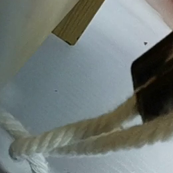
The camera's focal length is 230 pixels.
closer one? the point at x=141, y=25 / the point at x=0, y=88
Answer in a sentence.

The point at x=0, y=88 is in front.

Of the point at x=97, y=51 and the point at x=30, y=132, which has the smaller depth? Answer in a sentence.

The point at x=30, y=132 is in front.

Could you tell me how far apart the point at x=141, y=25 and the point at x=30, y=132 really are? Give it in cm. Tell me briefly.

Estimated: 15.8 cm.

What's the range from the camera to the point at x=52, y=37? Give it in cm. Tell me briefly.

Looks like 15.5 cm.

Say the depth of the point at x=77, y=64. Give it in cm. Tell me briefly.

15.3 cm or so.

